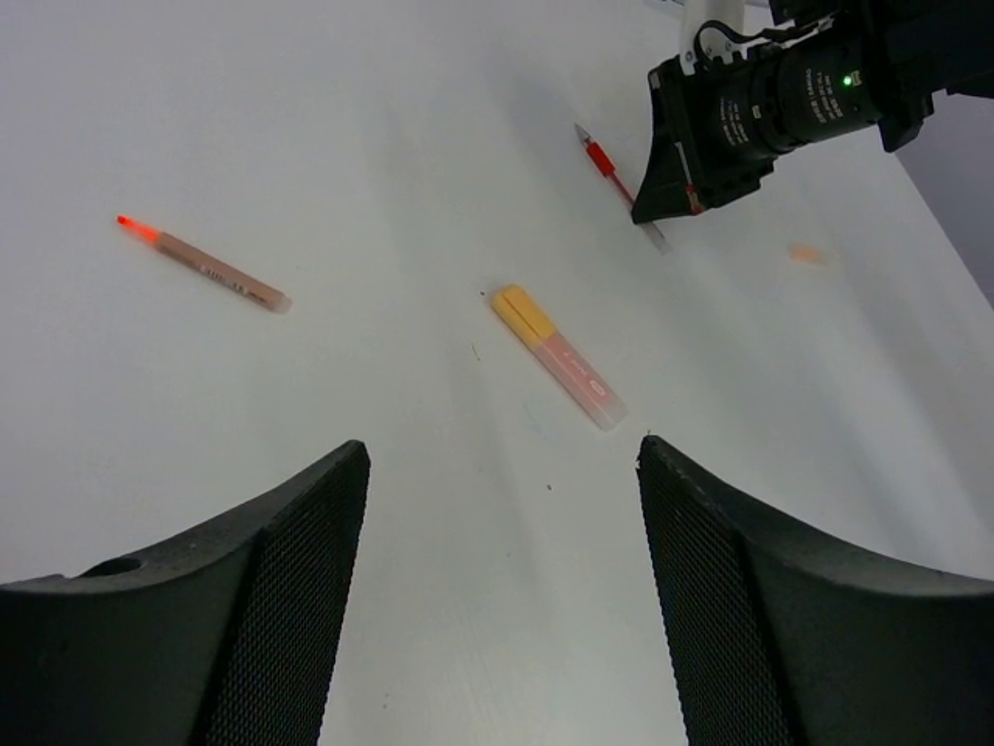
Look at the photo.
Prompt: The red pen at pixel [595, 151] — how far ahead of the fingertips along the approach axis?
Response: approximately 39.0 centimeters

Prompt: How far does the orange-peach pen at pixel [163, 241] lie from the point of view of this shot?
Response: approximately 34.7 centimeters

Prompt: sideways offset the red pen at pixel [595, 151] vs gripper
Response: right: 7.8 centimeters

Prompt: Which way should the end effector shift to line up with the orange-peach pen at pixel [163, 241], left or right?
Response: left

